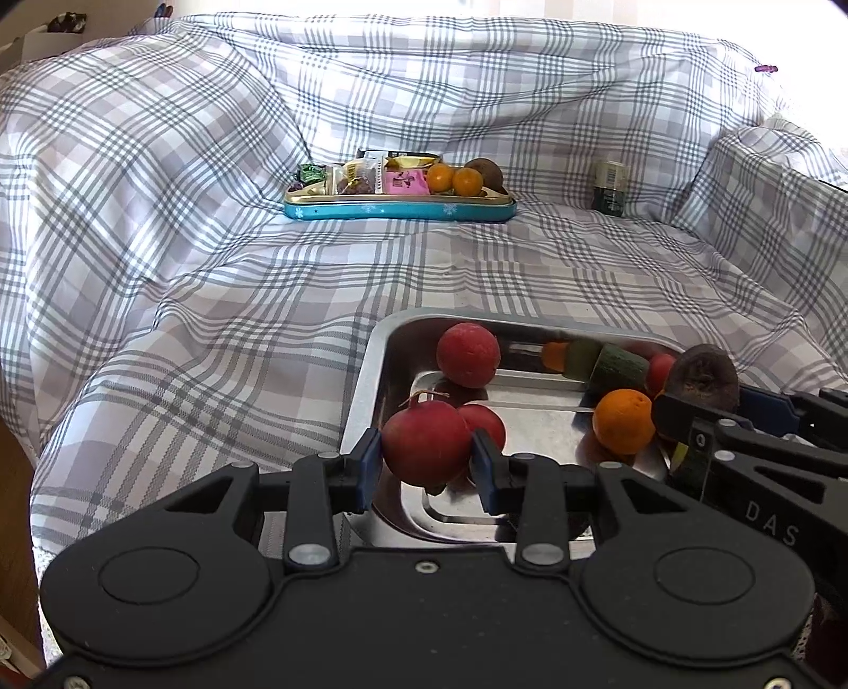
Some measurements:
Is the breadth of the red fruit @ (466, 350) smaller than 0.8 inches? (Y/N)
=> N
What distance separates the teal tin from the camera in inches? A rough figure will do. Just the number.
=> 17
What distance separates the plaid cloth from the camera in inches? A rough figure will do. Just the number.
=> 9
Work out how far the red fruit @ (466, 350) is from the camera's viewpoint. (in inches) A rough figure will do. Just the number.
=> 9
